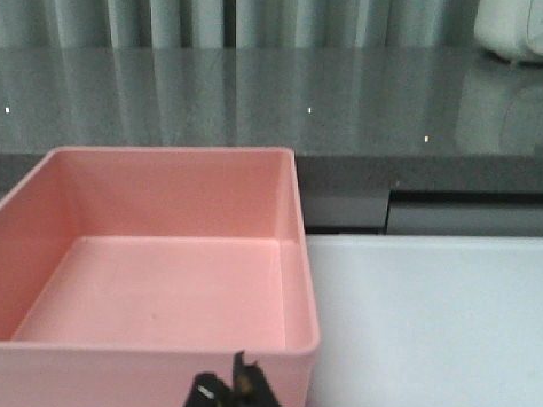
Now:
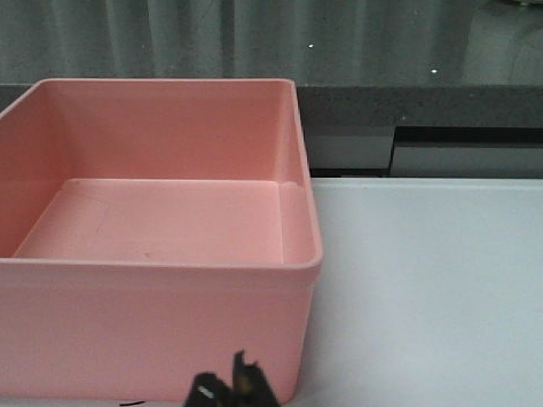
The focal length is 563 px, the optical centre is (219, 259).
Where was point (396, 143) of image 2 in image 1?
[392, 204]
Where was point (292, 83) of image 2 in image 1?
[291, 152]
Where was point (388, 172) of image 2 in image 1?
[385, 229]
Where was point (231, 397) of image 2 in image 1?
on the gripper
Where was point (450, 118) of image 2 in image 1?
[442, 183]
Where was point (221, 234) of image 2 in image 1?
[225, 295]
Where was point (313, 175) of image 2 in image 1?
[311, 235]
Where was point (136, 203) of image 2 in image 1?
[143, 263]
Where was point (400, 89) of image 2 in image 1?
[393, 157]
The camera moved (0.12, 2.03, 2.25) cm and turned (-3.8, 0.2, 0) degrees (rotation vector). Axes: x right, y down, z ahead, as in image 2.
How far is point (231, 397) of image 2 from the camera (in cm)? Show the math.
In image 1: it moves with the camera, so can't triangulate
Estimated depth ≈ 9.9 cm
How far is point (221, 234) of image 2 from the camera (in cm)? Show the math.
In image 1: (225, 295)
Lens distortion: small
Without the rotation = (225, 295) rotated by (3.8, -0.2, 0) degrees = (223, 258)
Shift in y = 258 − 234 = 24 px
Pixels from centre = 258 − 259 = -1 px
Depth = (focal length × move down − pixels from centre × move ahead) / shift = (563 × 2.03 − (-1) × 2.25) / 24 = (1142.89 − (-2.25)) / 24 = 1145.14 / 24 = 47.7 cm
